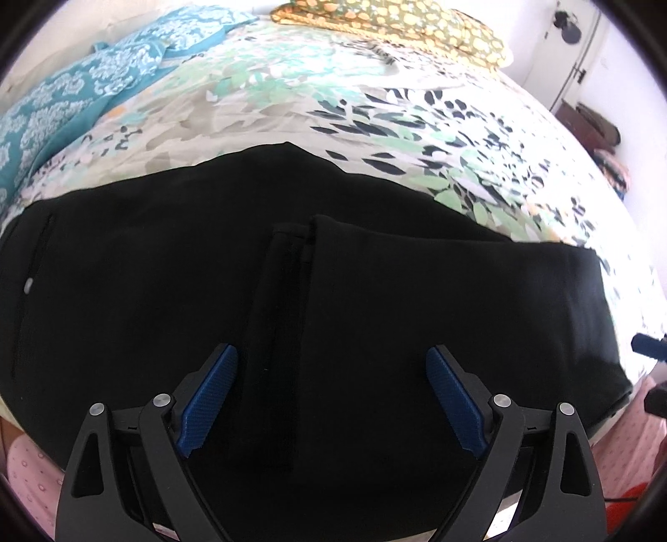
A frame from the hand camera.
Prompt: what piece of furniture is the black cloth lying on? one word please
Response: bed

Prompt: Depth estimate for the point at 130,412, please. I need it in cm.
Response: 5.5 cm

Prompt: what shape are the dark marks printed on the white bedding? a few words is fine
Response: leaf-like ovals

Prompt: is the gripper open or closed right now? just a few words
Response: it's open

